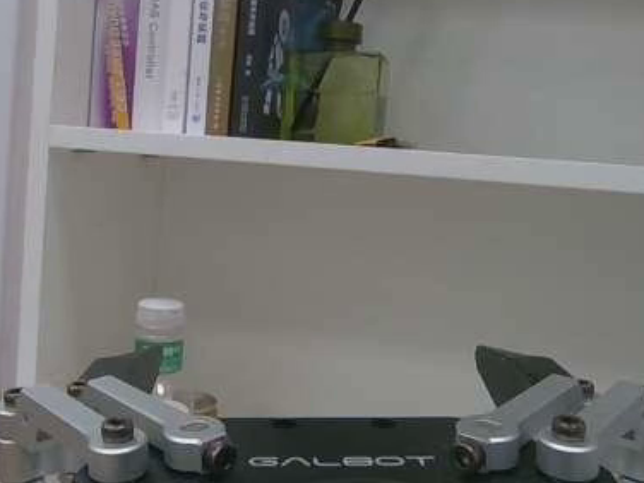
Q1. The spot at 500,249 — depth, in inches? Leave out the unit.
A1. 28.3

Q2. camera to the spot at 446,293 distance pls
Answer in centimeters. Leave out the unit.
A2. 73.1

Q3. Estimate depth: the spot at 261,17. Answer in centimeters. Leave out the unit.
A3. 55.4

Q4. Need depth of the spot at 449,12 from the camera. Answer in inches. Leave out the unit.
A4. 27.7

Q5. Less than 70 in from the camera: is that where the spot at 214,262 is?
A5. yes

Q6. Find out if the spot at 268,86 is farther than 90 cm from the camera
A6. no

